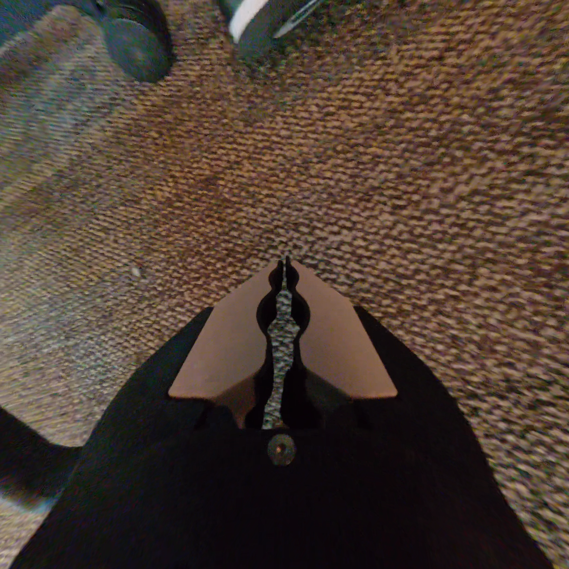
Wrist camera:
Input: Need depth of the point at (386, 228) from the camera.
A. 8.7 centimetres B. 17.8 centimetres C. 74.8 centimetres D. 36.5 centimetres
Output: B. 17.8 centimetres
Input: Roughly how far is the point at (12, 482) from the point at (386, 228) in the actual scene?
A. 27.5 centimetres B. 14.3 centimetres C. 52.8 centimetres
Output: A. 27.5 centimetres
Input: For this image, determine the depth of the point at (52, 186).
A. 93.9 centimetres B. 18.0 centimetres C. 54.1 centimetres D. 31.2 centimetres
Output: D. 31.2 centimetres
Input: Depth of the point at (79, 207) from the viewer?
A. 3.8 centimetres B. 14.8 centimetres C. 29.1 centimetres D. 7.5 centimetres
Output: C. 29.1 centimetres
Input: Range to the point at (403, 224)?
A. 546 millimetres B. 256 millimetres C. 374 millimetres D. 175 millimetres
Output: D. 175 millimetres
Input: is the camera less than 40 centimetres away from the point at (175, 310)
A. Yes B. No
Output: A. Yes
